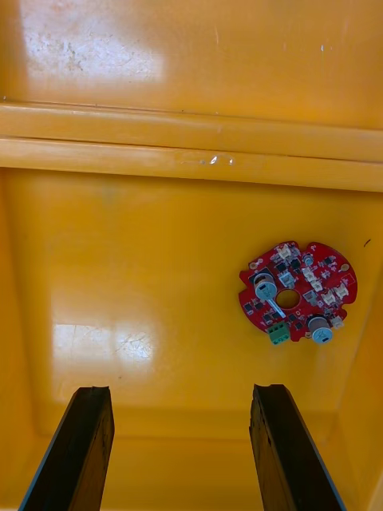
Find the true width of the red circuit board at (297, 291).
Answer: About 0.093 metres.
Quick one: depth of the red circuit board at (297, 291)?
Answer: About 0.253 metres from the camera.
